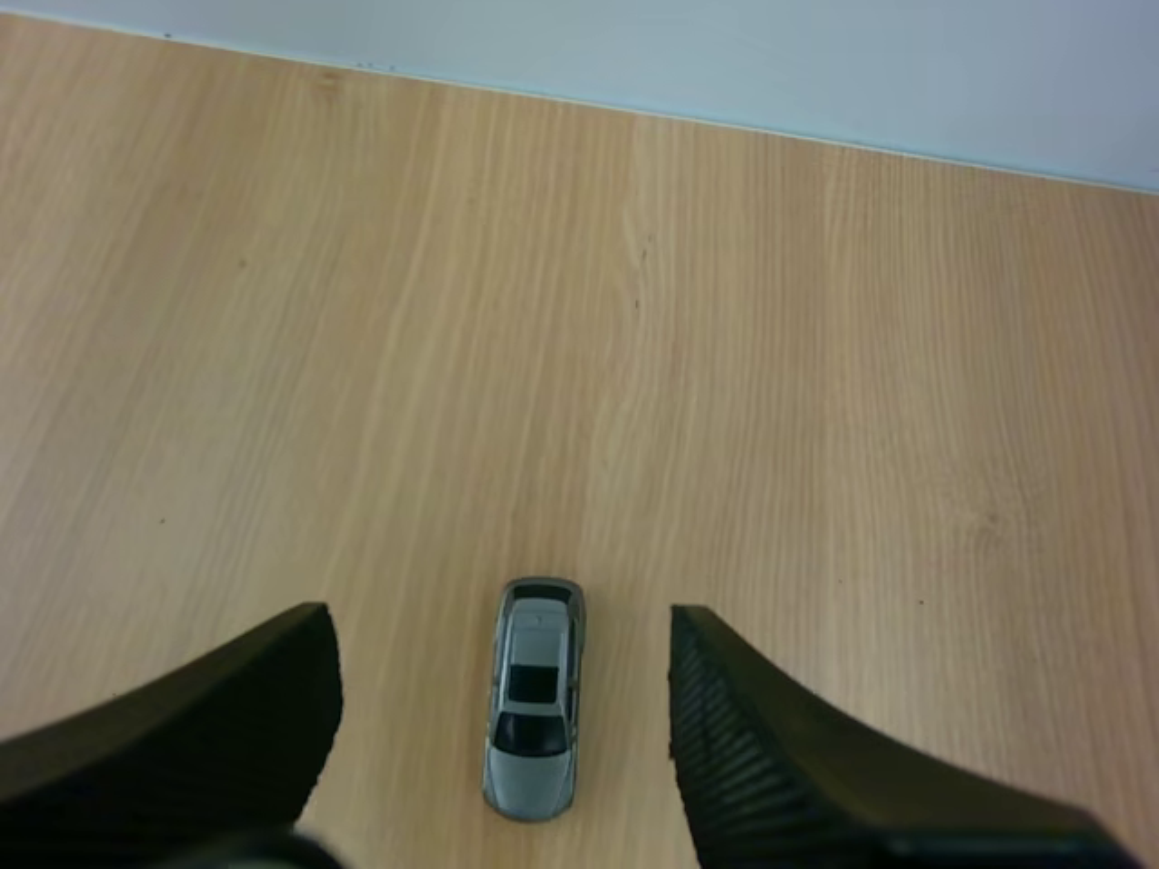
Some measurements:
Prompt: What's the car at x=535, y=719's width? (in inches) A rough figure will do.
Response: 1 inch

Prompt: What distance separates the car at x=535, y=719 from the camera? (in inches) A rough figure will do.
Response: 8 inches

